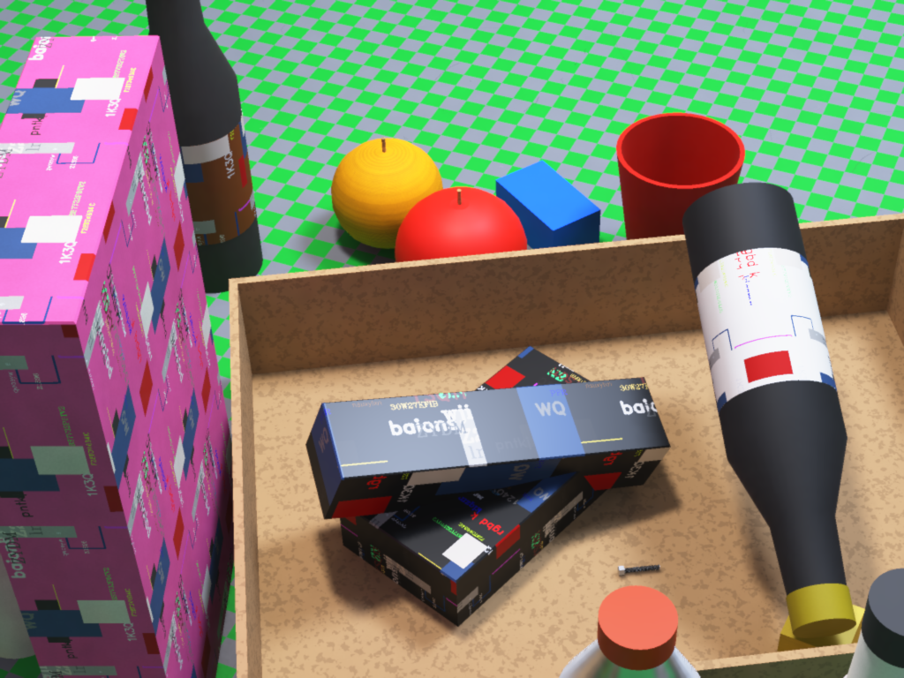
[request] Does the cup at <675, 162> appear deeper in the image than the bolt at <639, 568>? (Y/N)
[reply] Y
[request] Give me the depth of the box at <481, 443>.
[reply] 820 millimetres
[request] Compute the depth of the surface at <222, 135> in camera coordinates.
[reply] 951 millimetres
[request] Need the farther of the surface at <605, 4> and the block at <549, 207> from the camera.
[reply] the surface at <605, 4>
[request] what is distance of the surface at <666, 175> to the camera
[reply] 1023 millimetres
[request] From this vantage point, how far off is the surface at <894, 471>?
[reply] 891 millimetres
